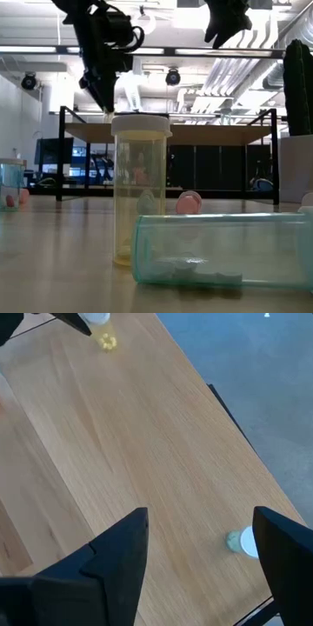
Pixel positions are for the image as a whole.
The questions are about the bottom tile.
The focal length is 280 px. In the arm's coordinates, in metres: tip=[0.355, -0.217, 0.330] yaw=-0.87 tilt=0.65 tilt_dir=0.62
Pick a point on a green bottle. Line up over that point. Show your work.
Green bottle: at (244, 541)
Going straight down, the gripper lands at: (177, 540)
Error right in the image ≈ 0.051 m
Error up in the image ≈ -0.004 m
Image right, in the arm's axes = (cos(yaw), sin(yaw)) = (cos(-0.87), sin(-0.87)) = (0.645, -0.764)
Image up, in the arm's axes = (-sin(yaw), cos(yaw)) = (0.764, 0.645)
Move = error right × image right + error up × image up = 0.051 × (0.645, -0.764) + (-0.004) × (0.764, 0.645) = (0.030, -0.042) m
Goal = tip + move = (0.355, -0.217) + (0.030, -0.042) = (0.385, -0.259) m
Distance to move = √(0.030² + (-0.042)²) = 0.052 m
Already lined up (within 0.02 m)? 0.052 ≥ 0.02, so no
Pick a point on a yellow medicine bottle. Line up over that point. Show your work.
Yellow medicine bottle: at (106, 341)
Going straight down, the gripper lands at: (177, 540)
Error right in the image ≈ -0.088 m
Error up in the image ≈ 0.232 m
Image right, in the arm's axes = (cos(yaw), sin(yaw)) = (cos(-0.87), sin(-0.87)) = (0.645, -0.764)
Image up, in the arm's axes = (-sin(yaw), cos(yaw)) = (0.764, 0.645)
Move = error right × image right + error up × image up = -0.088 × (0.645, -0.764) + 0.232 × (0.764, 0.645) = (0.120, 0.217) m
Goal = tip + move = (0.355, -0.217) + (0.120, 0.217) = (0.475, 0.000) m
Distance to move = √(0.120² + 0.217²) = 0.248 m
Already lined up (within 0.02 m)? 0.248 ≥ 0.02, so no
